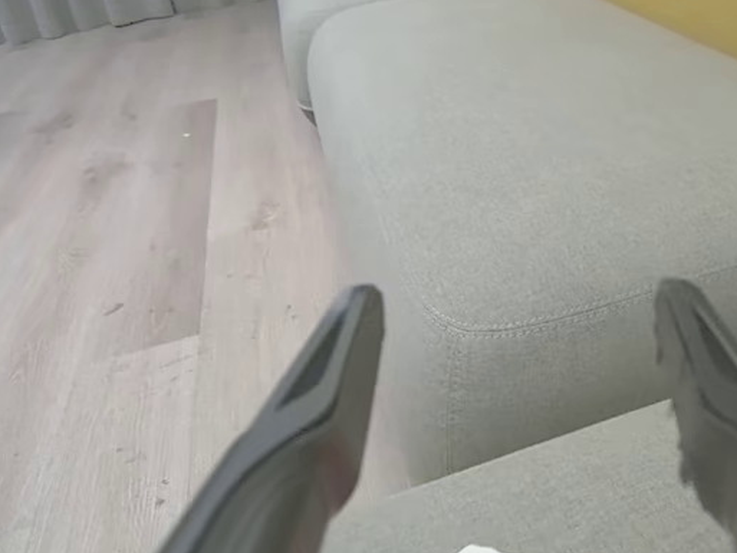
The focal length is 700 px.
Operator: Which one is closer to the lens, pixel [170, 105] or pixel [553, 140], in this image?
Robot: pixel [553, 140]
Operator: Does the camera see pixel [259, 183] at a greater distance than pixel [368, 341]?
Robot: yes
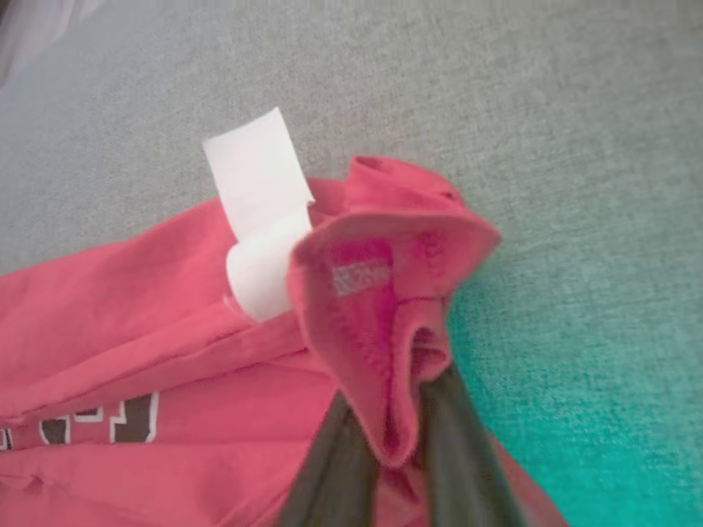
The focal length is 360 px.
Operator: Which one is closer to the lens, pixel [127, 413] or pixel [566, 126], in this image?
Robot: pixel [566, 126]
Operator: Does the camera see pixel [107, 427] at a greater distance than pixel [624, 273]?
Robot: yes
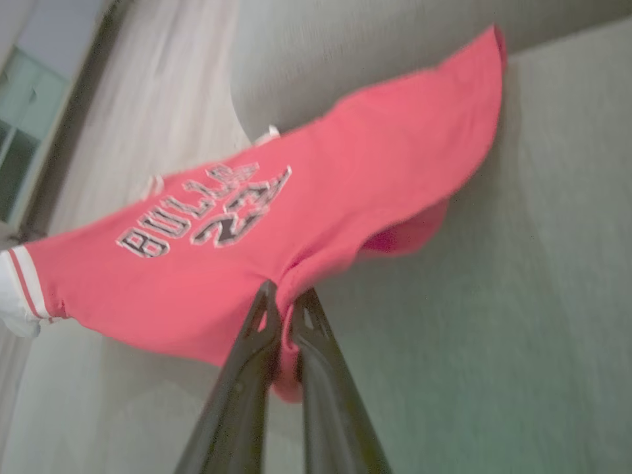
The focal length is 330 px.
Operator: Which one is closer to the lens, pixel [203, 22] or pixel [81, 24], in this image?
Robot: pixel [203, 22]
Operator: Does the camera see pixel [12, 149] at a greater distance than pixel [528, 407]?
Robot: yes
